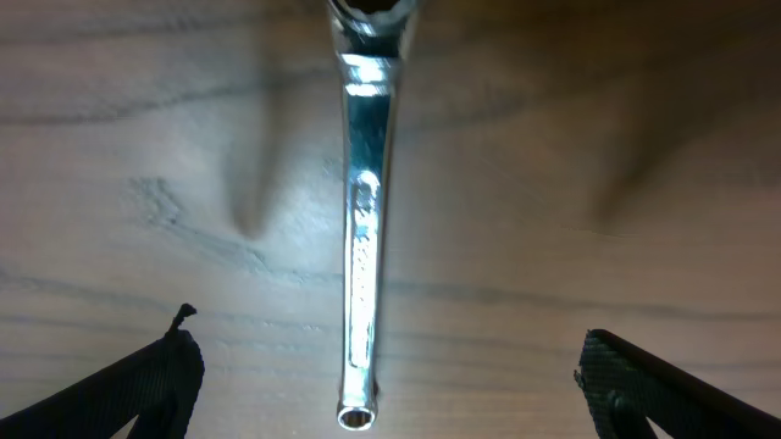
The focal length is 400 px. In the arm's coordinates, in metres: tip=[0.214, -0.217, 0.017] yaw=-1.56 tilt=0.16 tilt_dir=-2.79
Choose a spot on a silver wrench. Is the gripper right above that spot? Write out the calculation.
Silver wrench: at (372, 35)
Spot straight below the gripper: (382, 290)
Error right in the image ≈ -0.001 m
Error up in the image ≈ 0.069 m
Image right, in the arm's axes = (cos(yaw), sin(yaw)) = (cos(-1.56), sin(-1.56)) = (0.011, -1.000)
Image up, in the arm's axes = (-sin(yaw), cos(yaw)) = (1.000, 0.011)
Move = error right × image right + error up × image up = -0.001 × (0.011, -1.000) + 0.069 × (1.000, 0.011) = (0.069, 0.002) m
New position = tip + move = (0.214, -0.217) + (0.069, 0.002) = (0.283, -0.215) m
Distance to move = √(0.069² + 0.002²) = 0.069 m
Lined up (within 0.02 m)? 0.069 ≥ 0.02, so no
